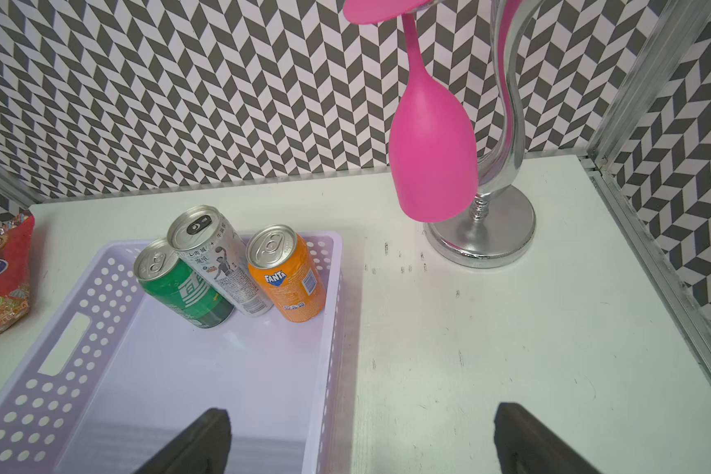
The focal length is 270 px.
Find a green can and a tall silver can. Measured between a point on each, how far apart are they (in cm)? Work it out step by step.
Green can: at (169, 281), depth ≈ 29.1 cm
Tall silver can: at (205, 240), depth ≈ 26.3 cm
Difference across the image ≈ 6.6 cm
Depth difference = 29.1 − 26.3 = 2.8 cm
Total distance = √(difference across the image² + depth difference²) = √(6.6² + 2.8²) = 7.2 cm
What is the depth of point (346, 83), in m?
0.419
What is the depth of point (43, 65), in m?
0.417
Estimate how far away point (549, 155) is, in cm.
48.4
